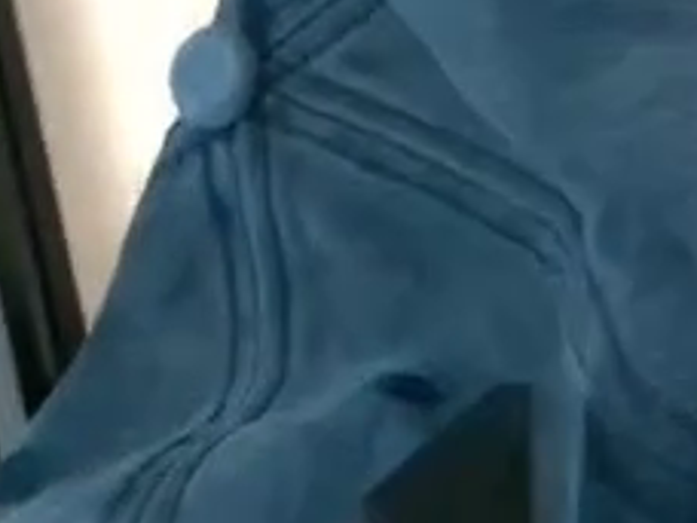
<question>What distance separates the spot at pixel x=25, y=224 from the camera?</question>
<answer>Roughly 0.196 meters from the viewpoint.</answer>
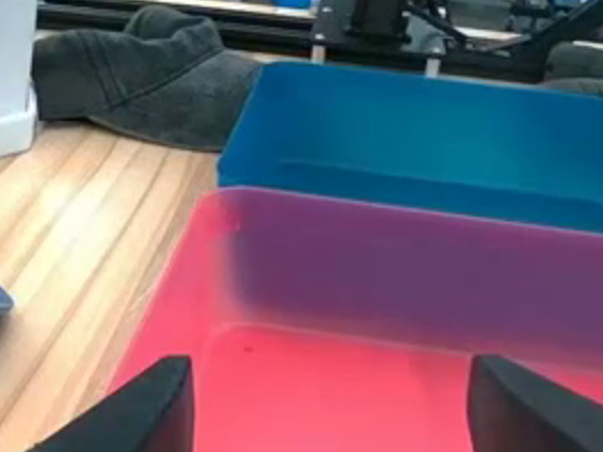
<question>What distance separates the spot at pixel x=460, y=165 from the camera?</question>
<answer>Roughly 0.501 meters from the viewpoint.</answer>
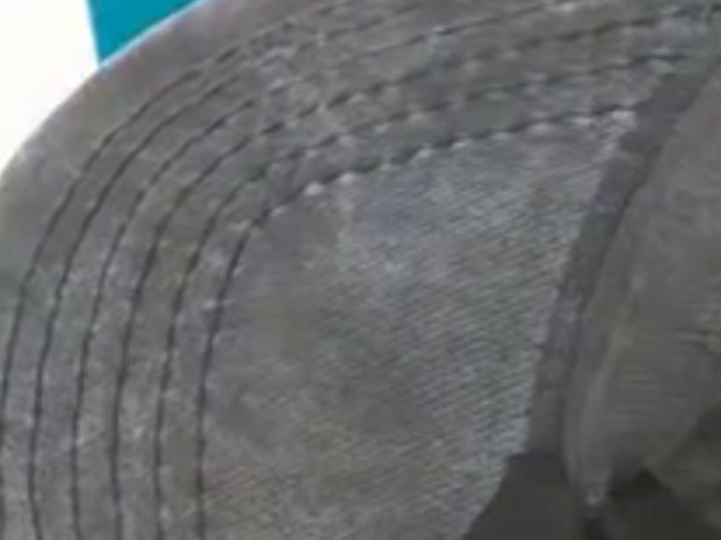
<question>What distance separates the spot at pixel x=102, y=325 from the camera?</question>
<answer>Roughly 0.121 meters from the viewpoint.</answer>
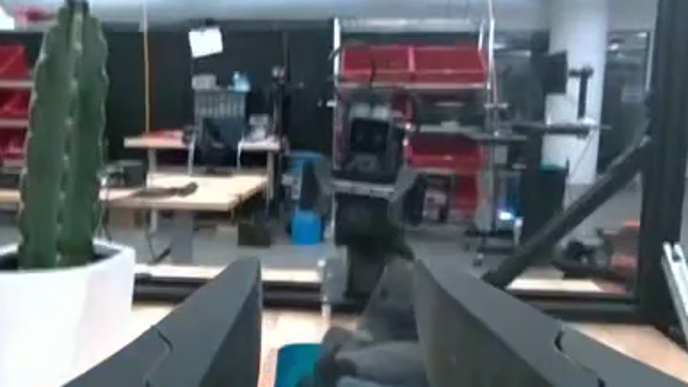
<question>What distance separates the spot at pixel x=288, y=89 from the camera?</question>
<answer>Roughly 4.949 meters from the viewpoint.</answer>
